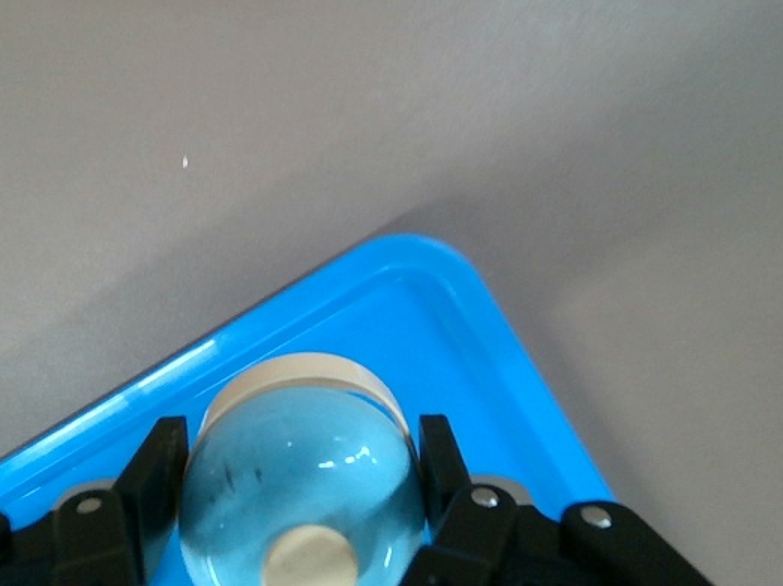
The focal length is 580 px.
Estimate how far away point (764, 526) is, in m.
0.279
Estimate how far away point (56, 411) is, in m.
0.296
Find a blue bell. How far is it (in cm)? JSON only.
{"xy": [308, 481], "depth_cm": 12.2}
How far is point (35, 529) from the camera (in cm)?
11.1
